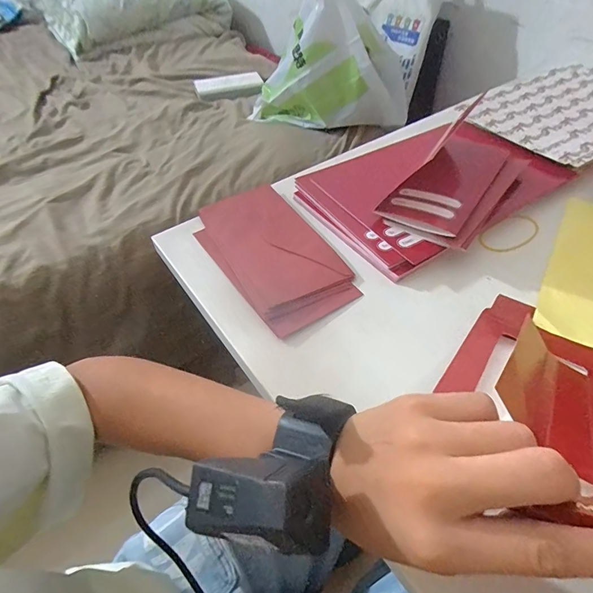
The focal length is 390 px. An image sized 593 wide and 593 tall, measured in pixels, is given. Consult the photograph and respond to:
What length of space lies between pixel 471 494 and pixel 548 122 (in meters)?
0.548

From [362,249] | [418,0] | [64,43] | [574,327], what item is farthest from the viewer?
[64,43]

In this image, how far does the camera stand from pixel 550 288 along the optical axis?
356mm

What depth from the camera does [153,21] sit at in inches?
46.82

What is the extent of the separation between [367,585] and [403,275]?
27.8 centimetres

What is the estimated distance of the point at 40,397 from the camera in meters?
0.241

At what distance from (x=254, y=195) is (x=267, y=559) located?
358 mm

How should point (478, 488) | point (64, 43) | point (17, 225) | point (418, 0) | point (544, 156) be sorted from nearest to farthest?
point (478, 488) < point (544, 156) < point (17, 225) < point (418, 0) < point (64, 43)

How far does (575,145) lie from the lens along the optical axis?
1.538 feet

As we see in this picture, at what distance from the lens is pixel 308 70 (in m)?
0.728

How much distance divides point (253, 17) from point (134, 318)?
1.060 meters

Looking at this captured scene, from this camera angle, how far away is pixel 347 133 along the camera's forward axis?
787 millimetres

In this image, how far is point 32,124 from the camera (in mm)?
876

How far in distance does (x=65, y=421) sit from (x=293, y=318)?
18.3cm

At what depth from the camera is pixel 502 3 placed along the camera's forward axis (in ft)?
2.371

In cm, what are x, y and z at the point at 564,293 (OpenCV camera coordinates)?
(24.3, -0.3, 35.2)

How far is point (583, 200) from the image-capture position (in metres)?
0.431

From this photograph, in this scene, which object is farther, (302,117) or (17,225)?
(302,117)

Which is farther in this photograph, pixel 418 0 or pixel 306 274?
pixel 418 0

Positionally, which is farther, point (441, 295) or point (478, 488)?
point (441, 295)

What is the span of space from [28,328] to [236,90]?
2.368 ft

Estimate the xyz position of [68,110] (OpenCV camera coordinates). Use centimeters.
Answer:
(-53.0, -43.2, 90.2)

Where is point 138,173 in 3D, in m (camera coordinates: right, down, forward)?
(-0.302, -0.235, 0.740)
